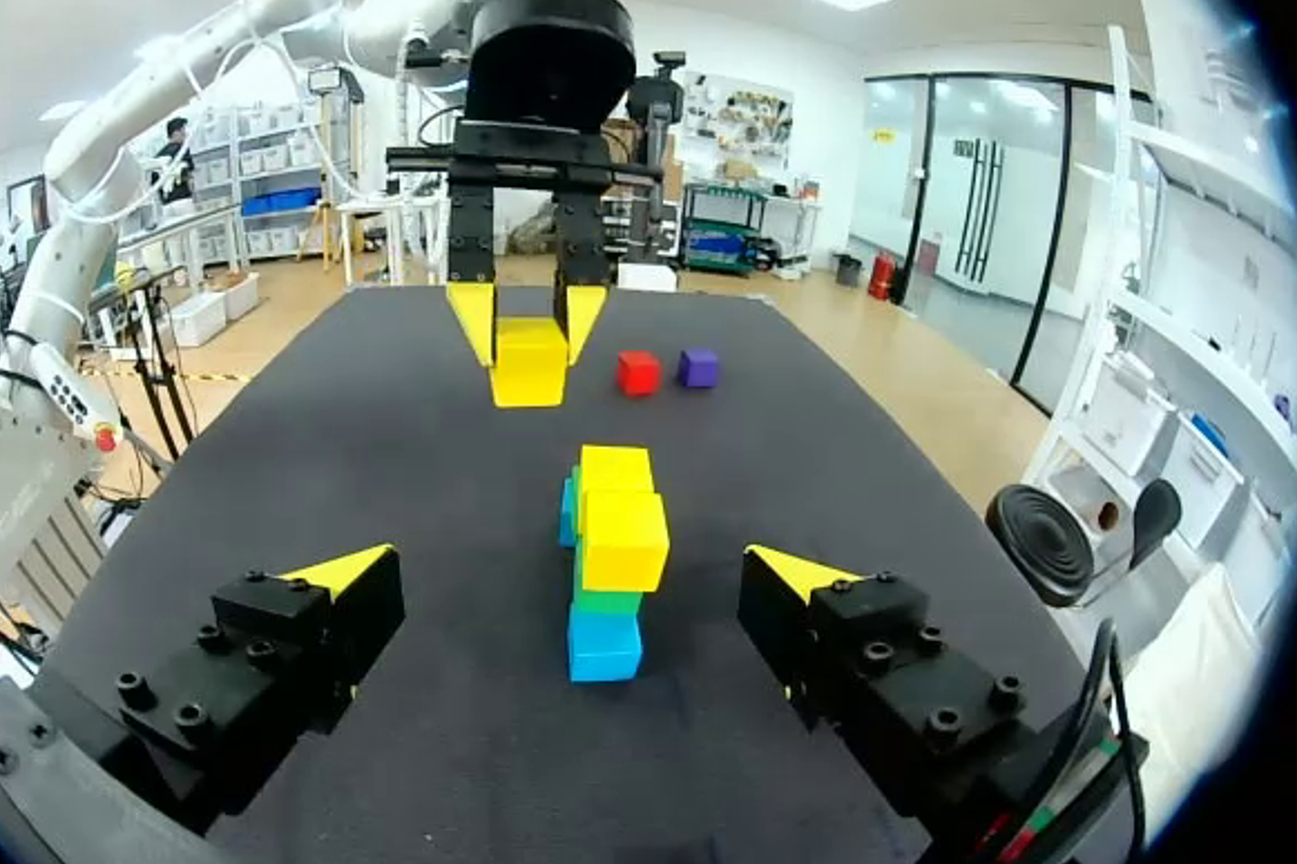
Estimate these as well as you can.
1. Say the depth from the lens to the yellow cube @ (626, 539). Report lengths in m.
0.166 m.
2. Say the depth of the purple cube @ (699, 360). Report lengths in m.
0.451 m.
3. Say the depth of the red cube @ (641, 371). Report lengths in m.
0.435 m.
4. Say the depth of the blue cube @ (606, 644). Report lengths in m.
0.184 m.
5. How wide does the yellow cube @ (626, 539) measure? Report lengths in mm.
31 mm.
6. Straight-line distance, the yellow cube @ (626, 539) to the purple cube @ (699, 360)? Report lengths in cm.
31.2 cm.
